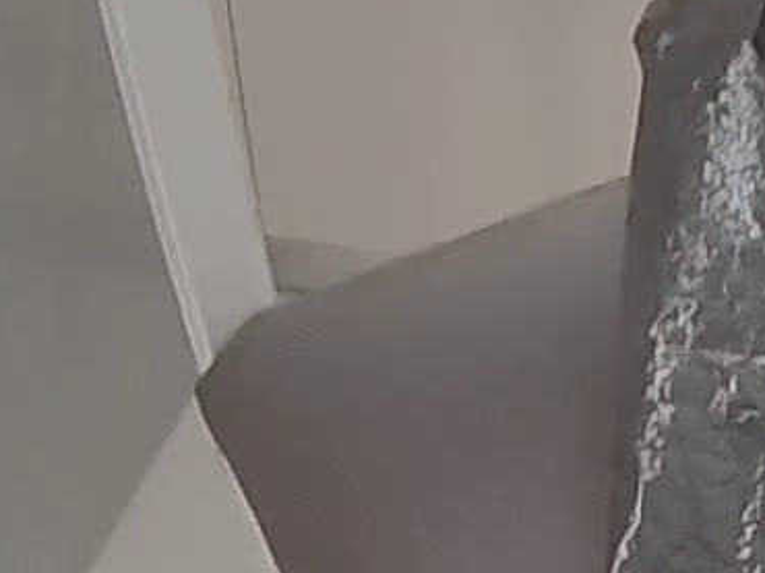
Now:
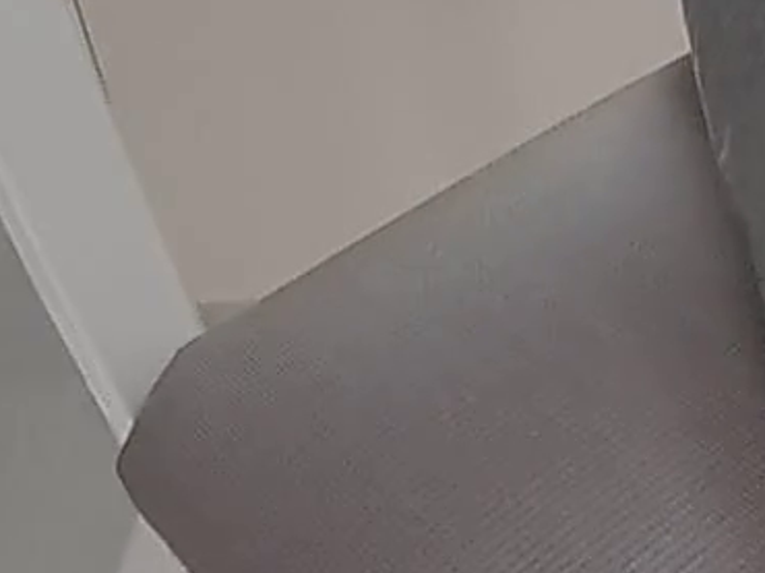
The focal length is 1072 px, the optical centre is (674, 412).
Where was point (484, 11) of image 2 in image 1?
[574, 42]
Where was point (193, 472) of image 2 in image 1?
[252, 402]
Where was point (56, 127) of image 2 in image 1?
[204, 147]
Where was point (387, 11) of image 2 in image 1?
[490, 25]
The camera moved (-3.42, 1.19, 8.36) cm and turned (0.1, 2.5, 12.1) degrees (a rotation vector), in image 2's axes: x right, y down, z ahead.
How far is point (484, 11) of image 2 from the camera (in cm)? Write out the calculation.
Same point in image 1: (574, 42)
Lens distortion: too large to triangulate
Depth: about 58.4 cm
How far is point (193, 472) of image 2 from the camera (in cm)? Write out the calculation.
Same point in image 1: (252, 402)
Lens distortion: too large to triangulate
Depth: about 18.6 cm
